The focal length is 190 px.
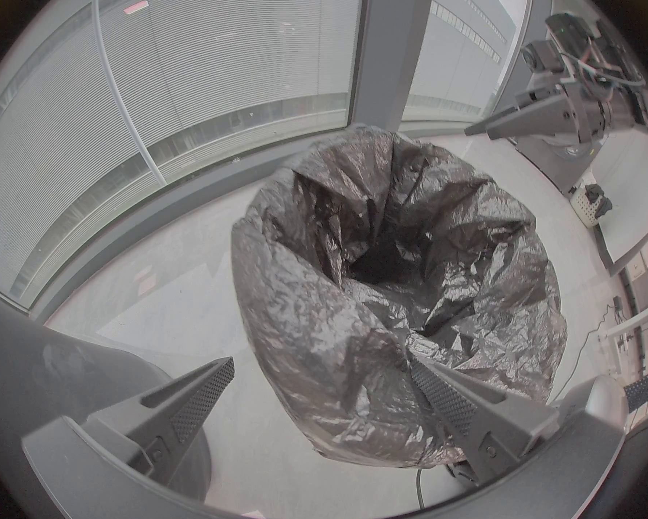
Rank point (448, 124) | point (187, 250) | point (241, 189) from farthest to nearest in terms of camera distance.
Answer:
point (448, 124) → point (241, 189) → point (187, 250)

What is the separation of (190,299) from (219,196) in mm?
265

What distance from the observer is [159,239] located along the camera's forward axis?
0.355m

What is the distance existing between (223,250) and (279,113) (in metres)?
0.397

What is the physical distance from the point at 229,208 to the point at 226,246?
0.110 meters

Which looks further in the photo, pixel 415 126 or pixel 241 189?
pixel 415 126

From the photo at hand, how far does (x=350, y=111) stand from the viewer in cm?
51.6

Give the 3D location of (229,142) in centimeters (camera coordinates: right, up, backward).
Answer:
(-24.5, 30.8, -41.6)

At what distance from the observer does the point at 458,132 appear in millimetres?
840

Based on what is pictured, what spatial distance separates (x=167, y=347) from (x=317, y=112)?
690 millimetres

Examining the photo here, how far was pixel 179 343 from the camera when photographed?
10.09 inches

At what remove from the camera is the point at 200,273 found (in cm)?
32.4

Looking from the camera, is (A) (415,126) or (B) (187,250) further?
(A) (415,126)

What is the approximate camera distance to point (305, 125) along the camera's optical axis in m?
0.500

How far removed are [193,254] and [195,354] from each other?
7.95 inches

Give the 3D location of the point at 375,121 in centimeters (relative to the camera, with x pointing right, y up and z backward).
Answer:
(15.0, 40.7, -47.3)

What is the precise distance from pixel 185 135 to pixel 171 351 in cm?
46.4

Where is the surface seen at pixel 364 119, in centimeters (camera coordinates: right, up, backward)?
(12.4, 43.3, -49.7)

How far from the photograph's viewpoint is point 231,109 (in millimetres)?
354

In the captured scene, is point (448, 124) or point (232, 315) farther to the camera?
point (448, 124)

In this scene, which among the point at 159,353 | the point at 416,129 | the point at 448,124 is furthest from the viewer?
the point at 448,124

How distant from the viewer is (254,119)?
0.406 m

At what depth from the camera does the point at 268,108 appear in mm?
404
